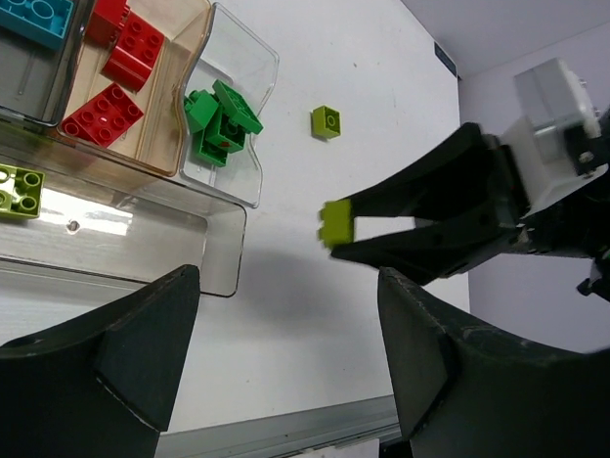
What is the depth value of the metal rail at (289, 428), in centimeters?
40.6 cm.
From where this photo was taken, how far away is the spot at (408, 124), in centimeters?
68.5 cm.
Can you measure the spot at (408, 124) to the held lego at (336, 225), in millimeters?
467 mm.
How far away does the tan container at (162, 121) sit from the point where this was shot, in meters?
0.332 m.
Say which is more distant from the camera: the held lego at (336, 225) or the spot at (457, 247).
The held lego at (336, 225).
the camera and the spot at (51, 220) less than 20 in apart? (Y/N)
Y.
